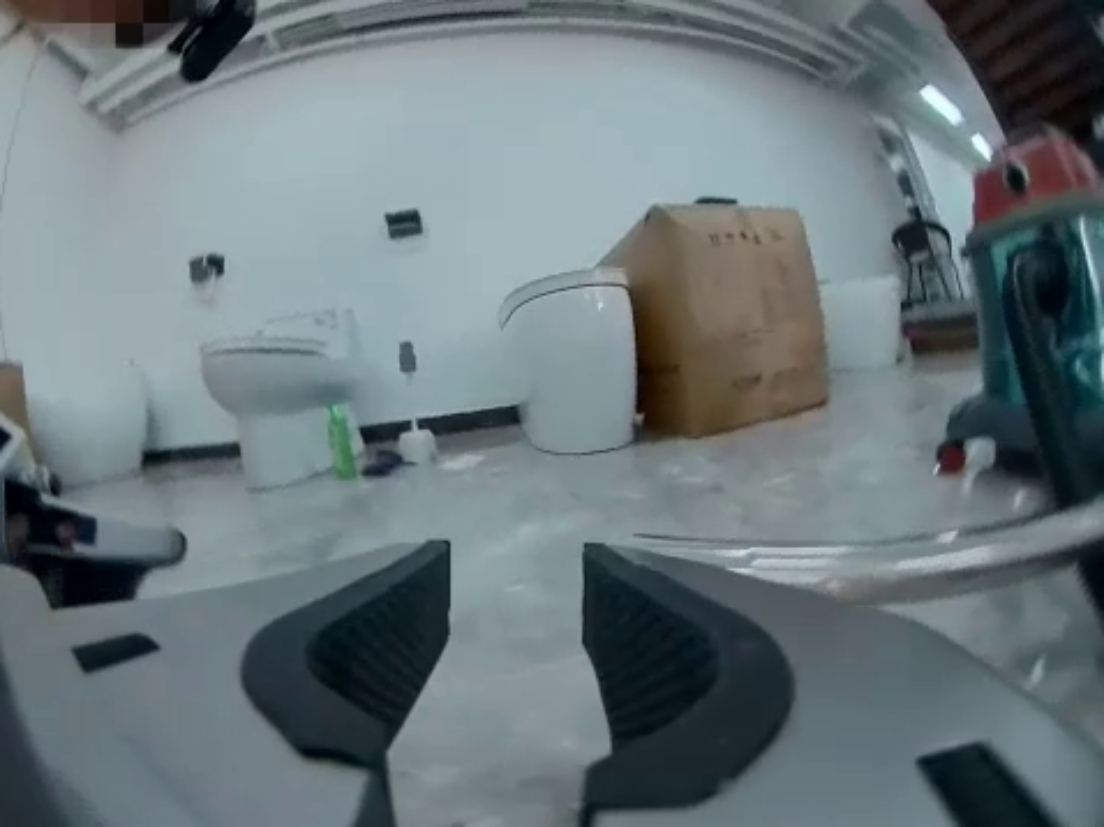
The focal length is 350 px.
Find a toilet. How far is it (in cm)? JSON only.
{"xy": [567, 324], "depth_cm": 86.9}
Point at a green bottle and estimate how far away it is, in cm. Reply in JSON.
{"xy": [342, 446], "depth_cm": 95.9}
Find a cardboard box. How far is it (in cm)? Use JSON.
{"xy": [726, 303], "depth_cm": 86.1}
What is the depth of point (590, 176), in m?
1.767
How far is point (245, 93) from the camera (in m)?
1.592
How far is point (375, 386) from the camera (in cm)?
164.0
